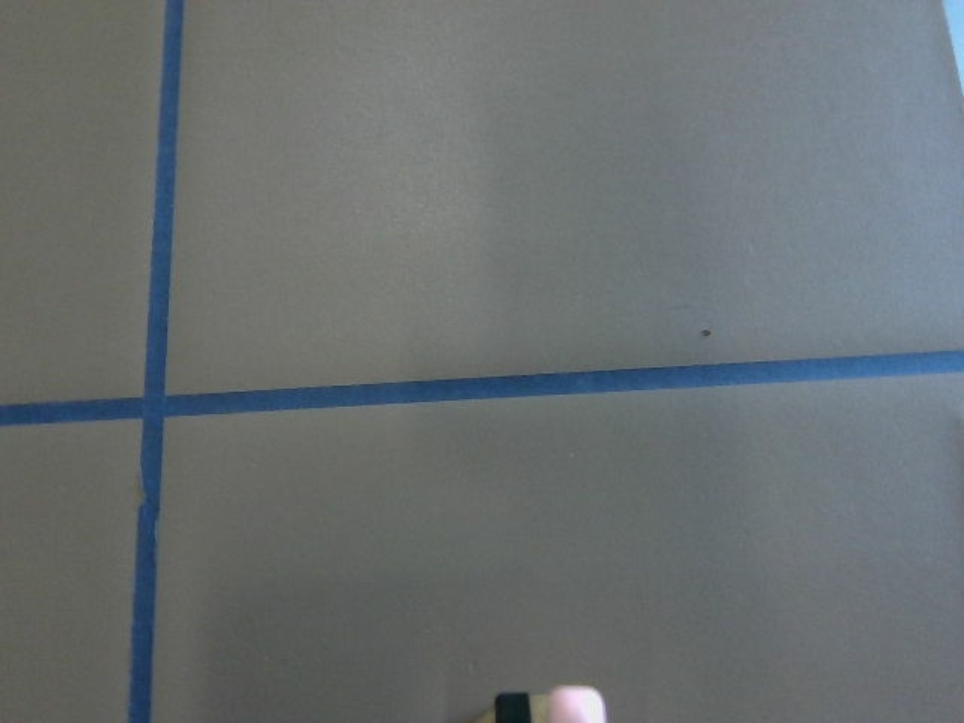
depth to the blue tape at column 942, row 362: 0.318 m
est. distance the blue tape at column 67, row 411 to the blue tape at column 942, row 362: 0.406 m
